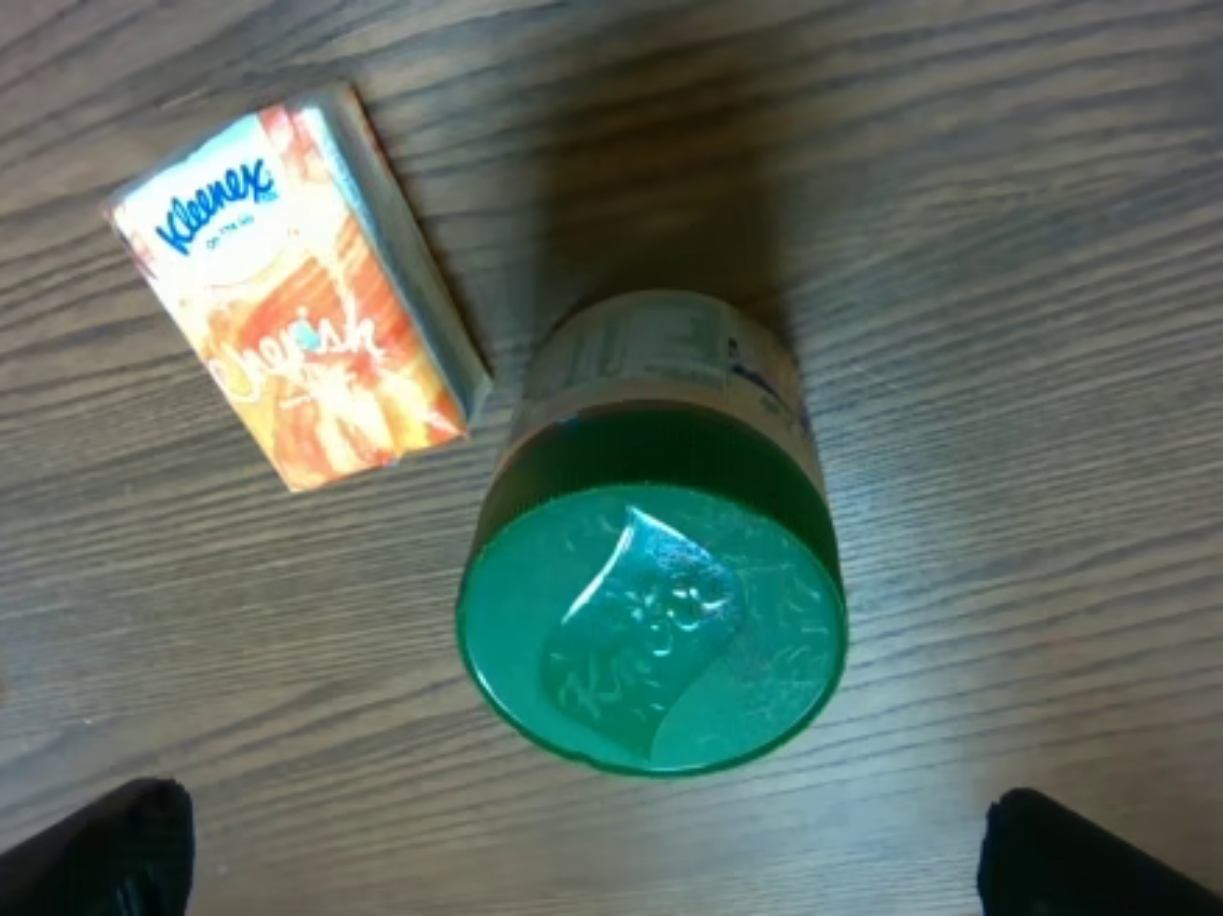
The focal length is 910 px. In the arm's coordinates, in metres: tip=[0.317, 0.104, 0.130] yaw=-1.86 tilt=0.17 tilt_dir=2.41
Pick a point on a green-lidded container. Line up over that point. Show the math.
Green-lidded container: at (651, 615)
Going straight down, the gripper lands at: (620, 528)
Error right in the image ≈ 0.006 m
Error up in the image ≈ -0.017 m
Image right, in the arm's axes = (cos(yaw), sin(yaw)) = (cos(-1.86), sin(-1.86)) = (-0.285, -0.958)
Image up, in the arm's axes = (-sin(yaw), cos(yaw)) = (0.958, -0.285)
Move = error right × image right + error up × image up = 0.006 × (-0.285, -0.958) + (-0.017) × (0.958, -0.285) = (-0.018, -0.001) m
Goal = tip + move = (0.317, 0.104) + (-0.018, -0.001) = (0.299, 0.103) m
Distance to move = √((-0.018)² + (-0.001)²) = 0.018 m
Lined up already (within 0.02 m)? 0.018 < 0.02, so yes
